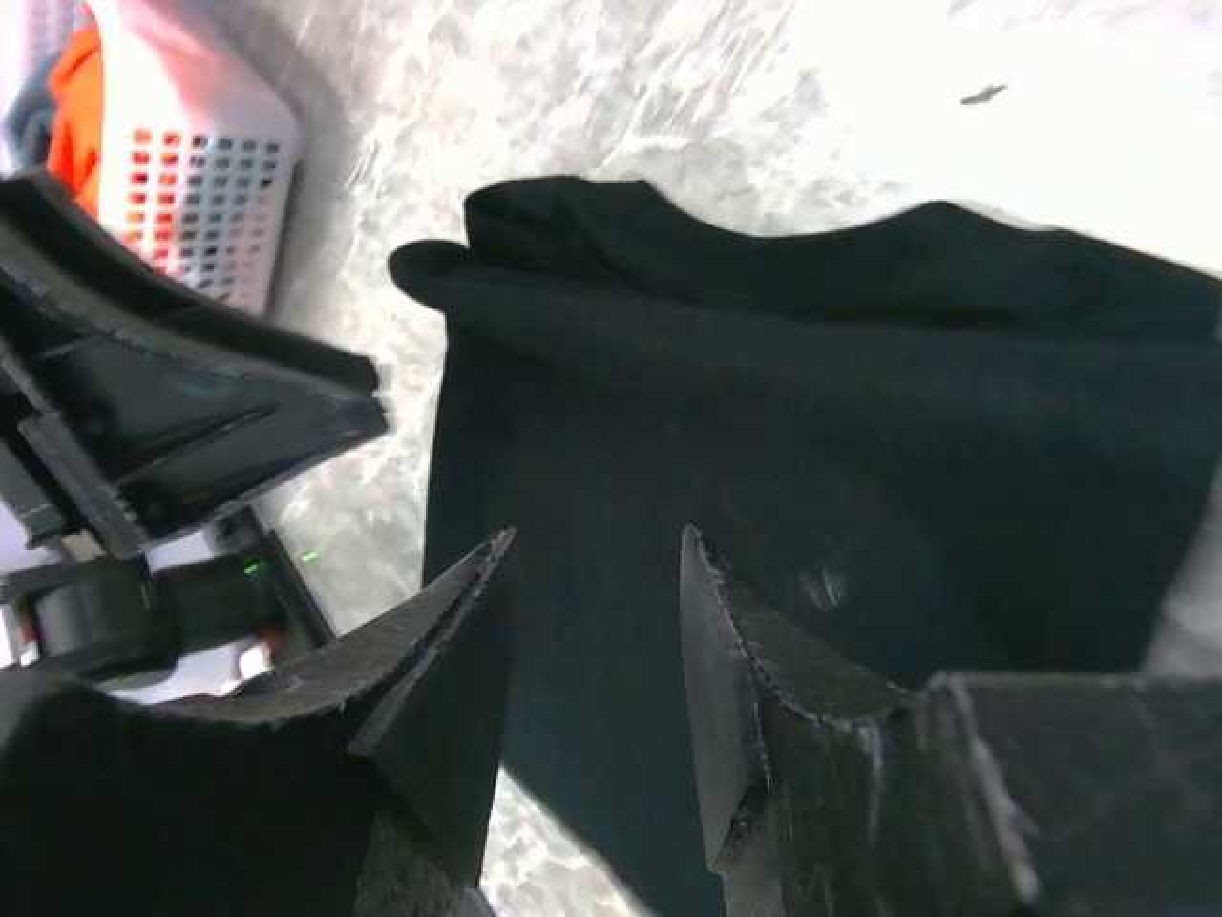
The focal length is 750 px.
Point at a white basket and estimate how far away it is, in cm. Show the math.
Pixel: (201, 144)
Endpoints: (101, 160), (297, 152)
Apparent size = sqrt((297 - 101)^2 + (160 - 152)^2) = 196 px
Real size: about 9.9 cm
Distance from the camera = focal length * real size / apparent size = 750 * 9.9 / 196 = 37.9 cm
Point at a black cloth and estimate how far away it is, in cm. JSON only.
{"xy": [940, 419], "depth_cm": 19.4}
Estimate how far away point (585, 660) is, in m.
0.312
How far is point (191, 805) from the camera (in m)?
0.044
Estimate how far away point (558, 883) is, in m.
0.348
